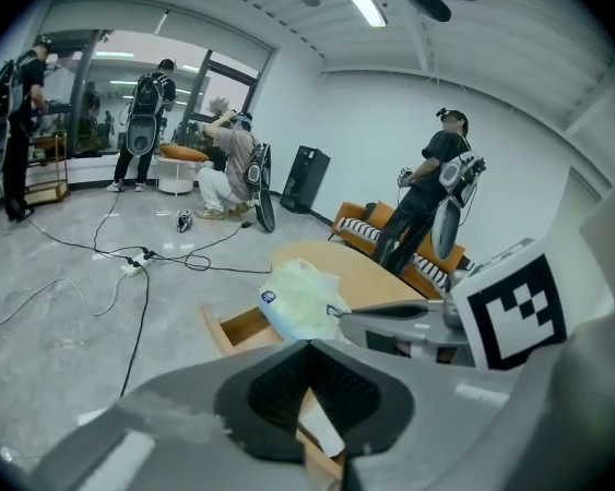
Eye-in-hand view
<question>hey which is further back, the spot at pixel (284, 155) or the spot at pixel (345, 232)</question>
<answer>spot at pixel (284, 155)</answer>
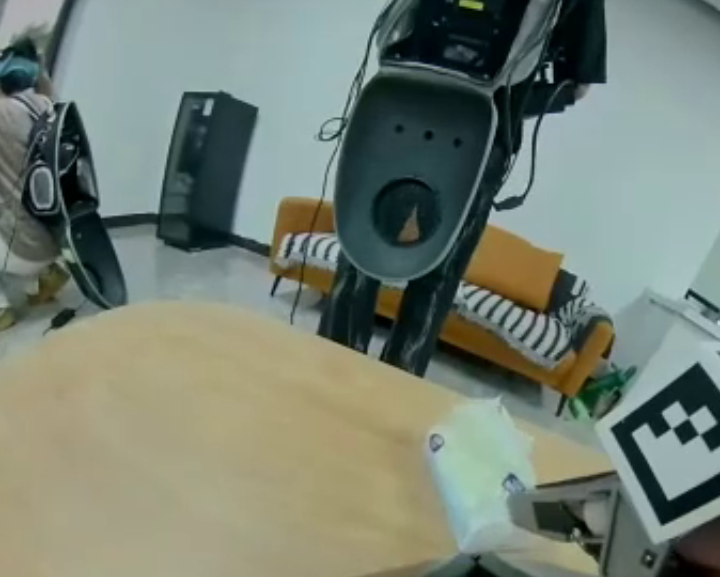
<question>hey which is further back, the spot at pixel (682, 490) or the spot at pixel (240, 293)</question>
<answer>spot at pixel (240, 293)</answer>
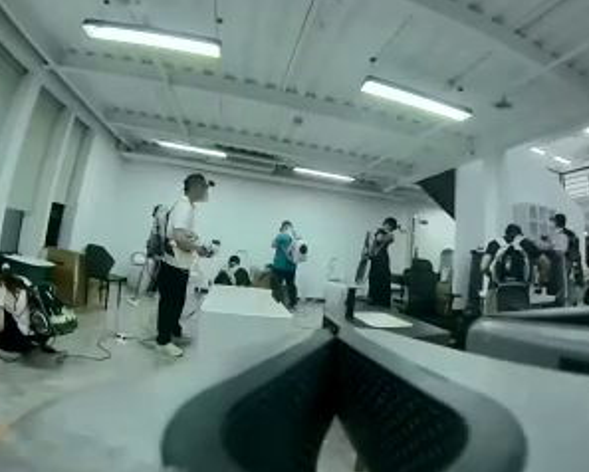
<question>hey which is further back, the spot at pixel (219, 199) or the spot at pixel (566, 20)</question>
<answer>spot at pixel (219, 199)</answer>
